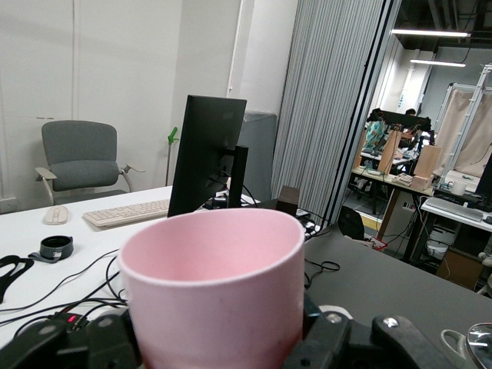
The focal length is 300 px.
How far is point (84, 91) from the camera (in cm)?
199.3
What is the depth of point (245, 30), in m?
2.043
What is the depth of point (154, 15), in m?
2.206
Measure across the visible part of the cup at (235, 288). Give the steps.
Physical span ≈ 6.1 cm
Endpoints: (125, 288), (303, 288)
Span in the image = 303 − 125 = 178 px
